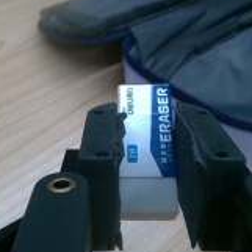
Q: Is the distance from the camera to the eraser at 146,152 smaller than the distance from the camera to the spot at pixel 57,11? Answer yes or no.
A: yes
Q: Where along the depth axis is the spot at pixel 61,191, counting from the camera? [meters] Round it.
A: ~0.07 meters
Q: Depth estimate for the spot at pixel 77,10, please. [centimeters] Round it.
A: ~25 centimeters
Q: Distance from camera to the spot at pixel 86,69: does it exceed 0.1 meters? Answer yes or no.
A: yes
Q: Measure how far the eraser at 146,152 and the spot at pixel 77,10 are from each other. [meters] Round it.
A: ~0.18 meters
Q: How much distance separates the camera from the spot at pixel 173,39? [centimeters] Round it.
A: ~24 centimeters
